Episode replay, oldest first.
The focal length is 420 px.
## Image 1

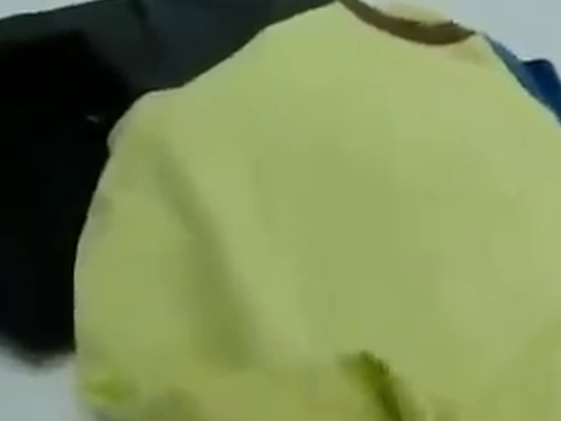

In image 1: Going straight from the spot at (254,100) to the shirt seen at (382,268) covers 3.8 inches.
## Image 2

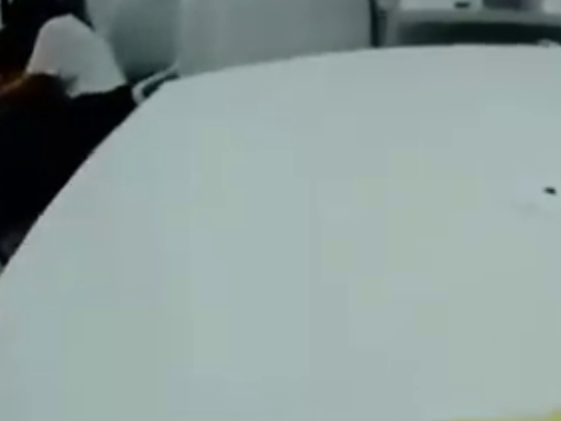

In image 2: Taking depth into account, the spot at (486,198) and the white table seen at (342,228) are 4.2 inches apart.
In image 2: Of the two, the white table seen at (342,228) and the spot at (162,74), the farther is the spot at (162,74).
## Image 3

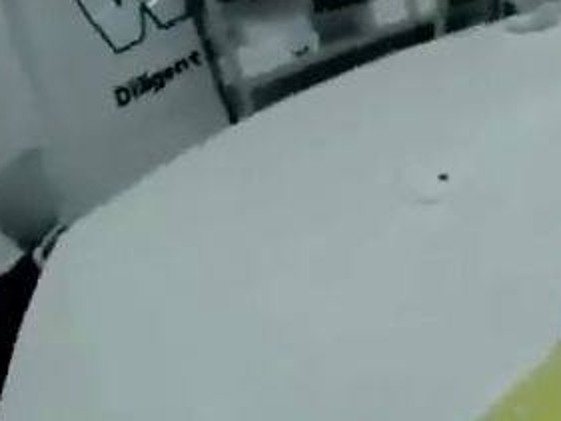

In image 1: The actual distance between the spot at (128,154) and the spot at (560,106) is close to 12.8 inches.
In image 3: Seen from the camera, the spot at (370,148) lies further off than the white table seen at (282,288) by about 6.0 inches.
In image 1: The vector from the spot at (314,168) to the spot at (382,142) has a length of 1.7 inches.
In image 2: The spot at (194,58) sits 92.0 inches from the camera.
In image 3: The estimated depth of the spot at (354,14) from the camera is 100.2 inches.
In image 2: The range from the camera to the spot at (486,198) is 11.0 inches.
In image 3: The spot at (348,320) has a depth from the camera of 9.0 inches.
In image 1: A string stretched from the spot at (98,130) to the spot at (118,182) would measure 1.4 inches.
